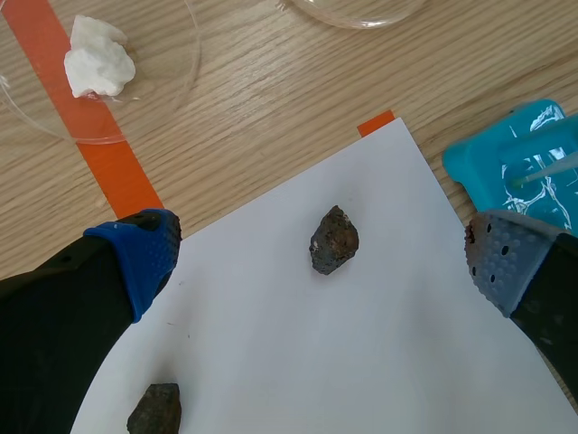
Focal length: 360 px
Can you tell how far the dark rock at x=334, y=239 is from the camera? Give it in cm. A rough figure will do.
~15cm.
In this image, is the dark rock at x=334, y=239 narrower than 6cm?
Yes.
